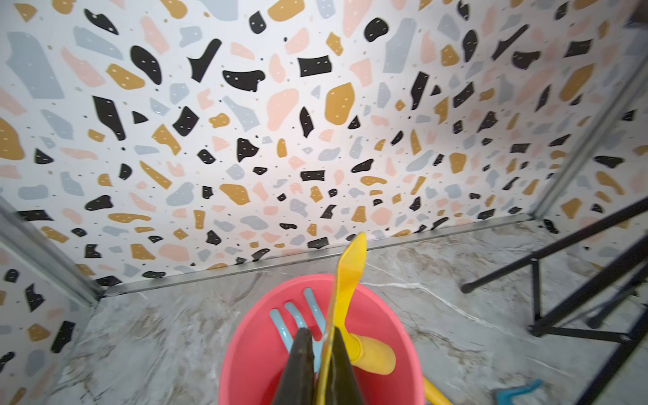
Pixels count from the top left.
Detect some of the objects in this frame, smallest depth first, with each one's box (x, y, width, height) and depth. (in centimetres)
1. pink bucket: [219, 274, 205, 131], 29.1 cm
2. light blue plastic fork: [270, 288, 56, 85], 31.2 cm

